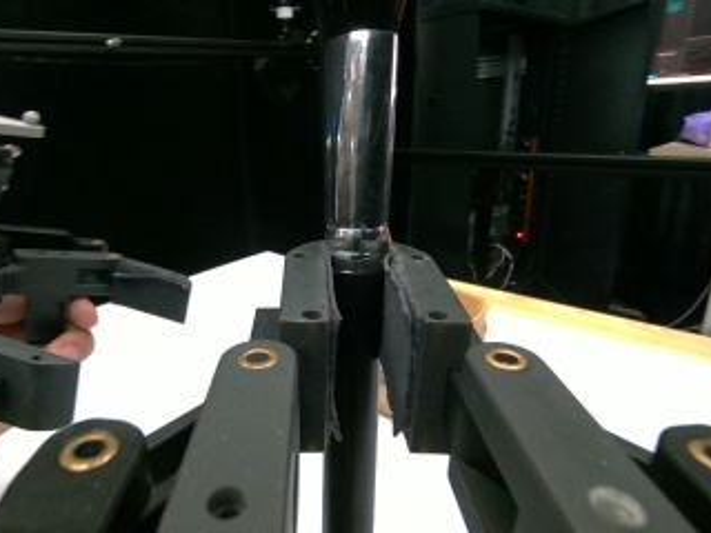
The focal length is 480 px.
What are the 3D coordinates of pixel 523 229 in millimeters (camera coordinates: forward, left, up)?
(2094, -698, 154)

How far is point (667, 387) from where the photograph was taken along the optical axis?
0.355 m

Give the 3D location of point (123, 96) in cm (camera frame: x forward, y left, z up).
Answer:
(105.4, 53.5, 39.3)

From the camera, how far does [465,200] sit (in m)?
1.758

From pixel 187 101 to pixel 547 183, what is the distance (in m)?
1.407

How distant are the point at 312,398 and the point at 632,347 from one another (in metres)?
0.409

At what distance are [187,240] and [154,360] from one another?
0.881 m

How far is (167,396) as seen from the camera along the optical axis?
0.354 metres

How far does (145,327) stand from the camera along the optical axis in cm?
46.8

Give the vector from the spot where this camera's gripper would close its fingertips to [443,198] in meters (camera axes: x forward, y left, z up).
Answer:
(1.557, -0.295, 0.234)

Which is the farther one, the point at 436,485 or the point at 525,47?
the point at 525,47

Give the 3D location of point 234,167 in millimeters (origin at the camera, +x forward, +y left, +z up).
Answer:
(1324, 342, 279)

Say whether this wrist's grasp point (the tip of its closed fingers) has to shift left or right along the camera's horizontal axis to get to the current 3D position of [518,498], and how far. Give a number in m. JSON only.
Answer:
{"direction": "right", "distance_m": 0.020}

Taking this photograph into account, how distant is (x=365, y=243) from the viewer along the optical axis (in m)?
0.095

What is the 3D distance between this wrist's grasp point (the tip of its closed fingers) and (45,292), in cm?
17.1

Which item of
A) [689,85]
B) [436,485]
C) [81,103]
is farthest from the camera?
[689,85]

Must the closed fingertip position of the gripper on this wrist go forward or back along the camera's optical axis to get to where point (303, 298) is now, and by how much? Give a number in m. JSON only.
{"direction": "back", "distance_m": 0.031}

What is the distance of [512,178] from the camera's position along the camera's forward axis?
2096 millimetres

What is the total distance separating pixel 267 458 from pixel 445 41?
1688mm

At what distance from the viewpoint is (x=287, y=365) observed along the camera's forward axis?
0.217ft

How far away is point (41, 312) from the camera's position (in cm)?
21.7

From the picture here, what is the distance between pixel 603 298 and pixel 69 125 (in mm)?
1676

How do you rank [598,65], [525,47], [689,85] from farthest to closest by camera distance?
[525,47] > [598,65] > [689,85]

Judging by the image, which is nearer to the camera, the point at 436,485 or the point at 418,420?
the point at 418,420

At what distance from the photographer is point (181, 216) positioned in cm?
120.8

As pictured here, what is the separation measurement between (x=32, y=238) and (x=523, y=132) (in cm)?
205.2

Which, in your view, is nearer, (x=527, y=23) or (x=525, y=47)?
(x=527, y=23)
